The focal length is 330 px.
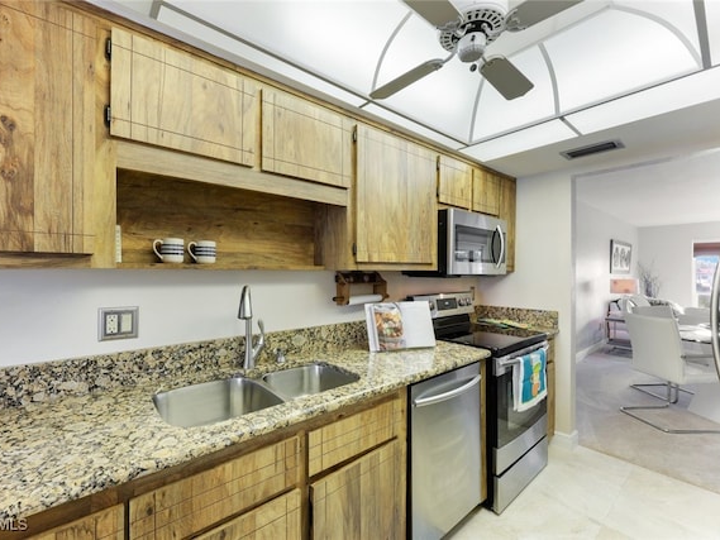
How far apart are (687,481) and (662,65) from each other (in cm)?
254

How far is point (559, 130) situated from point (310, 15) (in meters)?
1.62

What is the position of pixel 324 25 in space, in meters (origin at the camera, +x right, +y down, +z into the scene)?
(-0.17, -1.12, 1.51)

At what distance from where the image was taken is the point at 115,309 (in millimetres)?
1281

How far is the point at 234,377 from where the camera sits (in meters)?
1.47

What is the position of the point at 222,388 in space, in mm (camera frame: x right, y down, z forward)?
(-613, 525, 1434)

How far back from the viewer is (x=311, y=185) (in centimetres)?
156

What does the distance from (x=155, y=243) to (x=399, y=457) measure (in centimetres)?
139

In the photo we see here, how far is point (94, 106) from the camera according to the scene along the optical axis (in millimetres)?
998

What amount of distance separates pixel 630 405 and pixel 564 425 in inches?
55.7

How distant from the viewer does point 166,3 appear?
3.56ft

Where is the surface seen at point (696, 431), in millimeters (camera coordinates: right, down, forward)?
(2831, 1369, 2934)

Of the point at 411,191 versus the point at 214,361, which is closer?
the point at 214,361

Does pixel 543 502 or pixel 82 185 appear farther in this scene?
pixel 543 502

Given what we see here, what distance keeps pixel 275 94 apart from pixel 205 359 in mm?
1228

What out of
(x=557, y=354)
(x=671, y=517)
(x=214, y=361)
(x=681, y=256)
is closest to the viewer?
(x=214, y=361)

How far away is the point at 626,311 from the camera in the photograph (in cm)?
383

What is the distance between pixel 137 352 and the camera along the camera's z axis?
1316 mm

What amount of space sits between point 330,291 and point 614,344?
6.06 metres

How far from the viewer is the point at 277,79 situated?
4.64ft

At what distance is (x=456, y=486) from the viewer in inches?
68.7

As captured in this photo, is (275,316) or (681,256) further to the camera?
(681,256)

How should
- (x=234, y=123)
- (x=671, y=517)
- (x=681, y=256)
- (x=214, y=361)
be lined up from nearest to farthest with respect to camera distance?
(x=234, y=123) < (x=214, y=361) < (x=671, y=517) < (x=681, y=256)
